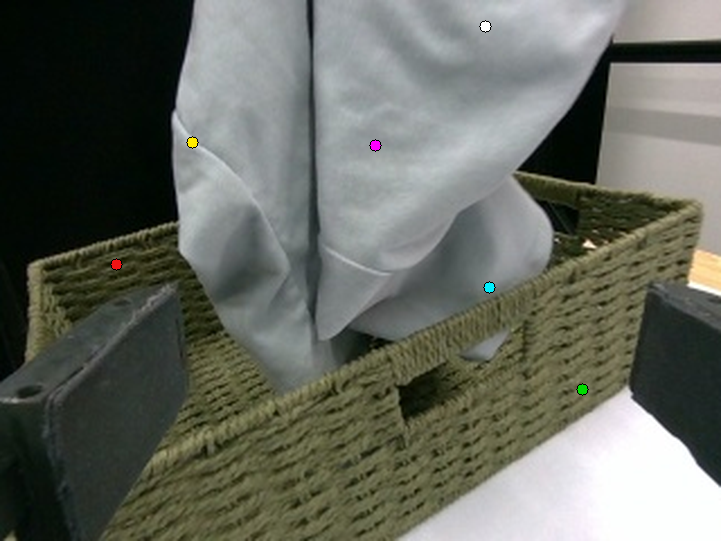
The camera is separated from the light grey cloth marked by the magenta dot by 0.185 metres.
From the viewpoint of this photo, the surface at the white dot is 0.169 metres away.
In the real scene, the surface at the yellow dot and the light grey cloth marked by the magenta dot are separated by 0.072 metres, point to point.
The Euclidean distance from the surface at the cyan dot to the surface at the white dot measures 0.118 metres.
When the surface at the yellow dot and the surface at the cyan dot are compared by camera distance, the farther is the surface at the cyan dot.
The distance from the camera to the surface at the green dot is 0.296 metres.
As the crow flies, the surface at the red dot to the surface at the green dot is 0.345 metres.
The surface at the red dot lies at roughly 0.380 metres from the camera.
